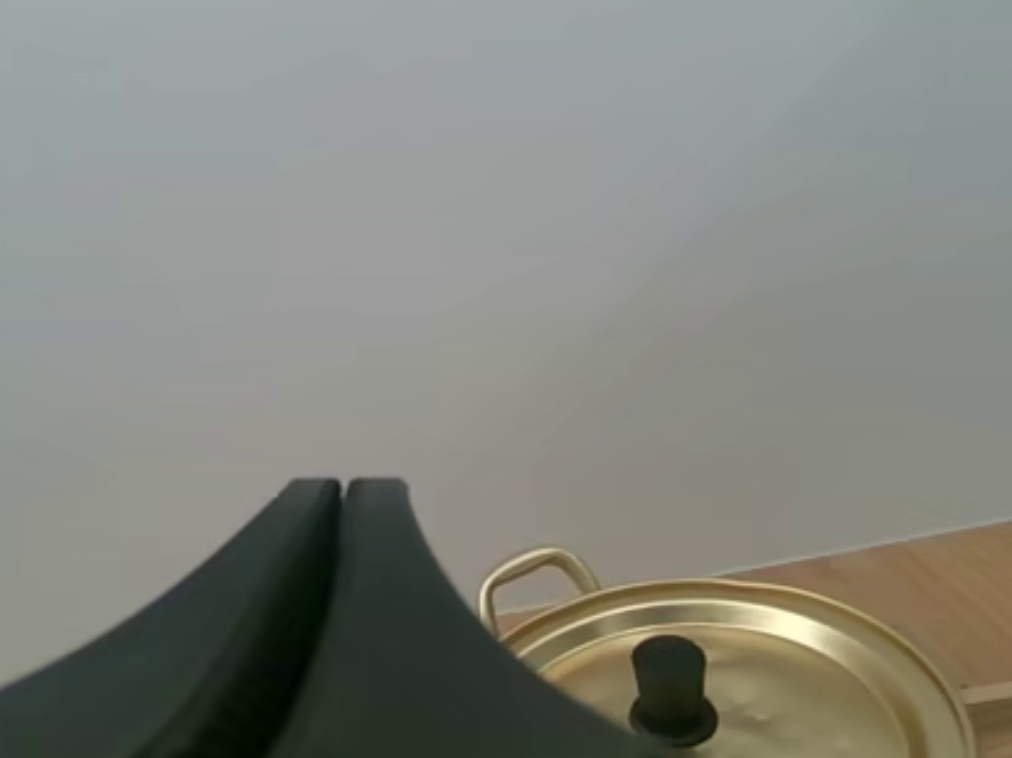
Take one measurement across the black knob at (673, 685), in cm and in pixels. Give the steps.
True size ~ 3.3 cm
Opposite edges: (673, 636), (673, 746)
Apparent size = 746 - 636 = 110 px
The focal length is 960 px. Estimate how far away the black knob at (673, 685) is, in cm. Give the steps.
Distance = focal length * true size / apparent size = 960 * 3.3 / 110 = 28.8 cm
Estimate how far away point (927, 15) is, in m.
0.453
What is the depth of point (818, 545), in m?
0.520
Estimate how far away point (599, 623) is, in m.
0.375
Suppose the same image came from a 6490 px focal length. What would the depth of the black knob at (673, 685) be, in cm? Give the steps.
Distance = focal length * true size / apparent size = 6490 * 3.3 / 110 = 194.7 cm
